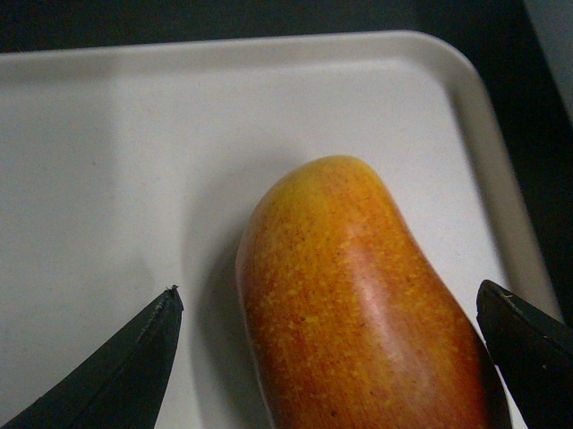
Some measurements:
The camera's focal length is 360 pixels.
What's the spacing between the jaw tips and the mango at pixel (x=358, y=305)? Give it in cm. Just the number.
2.3
